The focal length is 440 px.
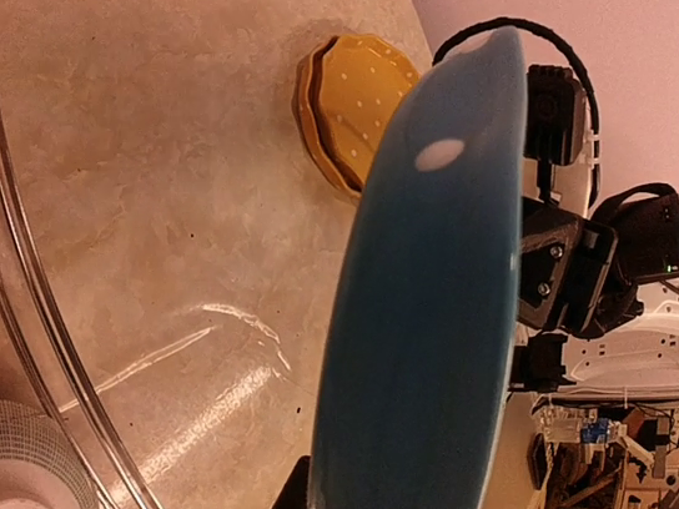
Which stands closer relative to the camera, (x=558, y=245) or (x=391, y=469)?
(x=391, y=469)

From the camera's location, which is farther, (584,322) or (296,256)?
(296,256)

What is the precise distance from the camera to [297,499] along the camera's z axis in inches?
2.88

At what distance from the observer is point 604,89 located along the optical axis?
1.908 ft

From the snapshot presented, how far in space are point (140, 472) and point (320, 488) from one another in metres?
0.267

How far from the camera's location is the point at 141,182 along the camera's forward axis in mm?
288

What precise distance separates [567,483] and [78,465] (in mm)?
4153

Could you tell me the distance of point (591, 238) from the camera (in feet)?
0.719

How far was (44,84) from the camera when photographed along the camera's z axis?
232 mm

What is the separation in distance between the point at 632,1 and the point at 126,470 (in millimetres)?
834

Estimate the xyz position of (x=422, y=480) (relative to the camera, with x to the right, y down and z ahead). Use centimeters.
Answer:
(1.0, 2.9, 5.1)

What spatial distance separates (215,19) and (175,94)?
9.1 centimetres

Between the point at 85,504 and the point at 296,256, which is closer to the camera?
the point at 85,504

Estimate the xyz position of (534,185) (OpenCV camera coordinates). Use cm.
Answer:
(11.6, -4.1, 24.2)

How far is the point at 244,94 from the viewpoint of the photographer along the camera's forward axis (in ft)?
1.193

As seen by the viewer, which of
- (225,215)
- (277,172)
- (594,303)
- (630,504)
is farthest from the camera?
(630,504)

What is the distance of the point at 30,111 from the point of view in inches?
8.86

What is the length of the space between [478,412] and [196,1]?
393 millimetres

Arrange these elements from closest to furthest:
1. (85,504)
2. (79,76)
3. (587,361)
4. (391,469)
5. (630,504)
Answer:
(391,469) < (85,504) < (79,76) < (587,361) < (630,504)

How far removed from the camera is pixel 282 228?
0.387 meters

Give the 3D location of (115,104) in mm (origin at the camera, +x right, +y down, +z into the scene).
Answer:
(-159, -106, 273)

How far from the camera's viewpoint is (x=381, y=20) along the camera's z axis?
1.809 ft

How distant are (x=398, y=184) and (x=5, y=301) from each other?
25.6 centimetres
